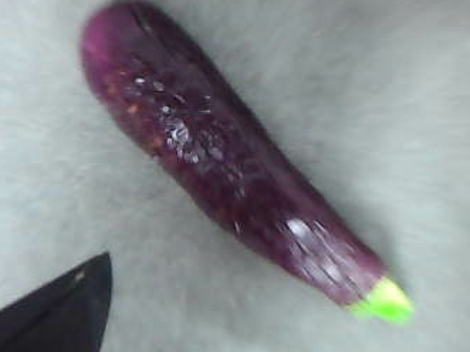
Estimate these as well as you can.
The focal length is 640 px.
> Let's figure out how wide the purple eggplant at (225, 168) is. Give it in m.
I'd say 0.038 m.
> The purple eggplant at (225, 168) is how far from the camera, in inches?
The camera is 9.6 in from the purple eggplant at (225, 168).
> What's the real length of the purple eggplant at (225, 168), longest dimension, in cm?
My estimate is 15.6 cm.
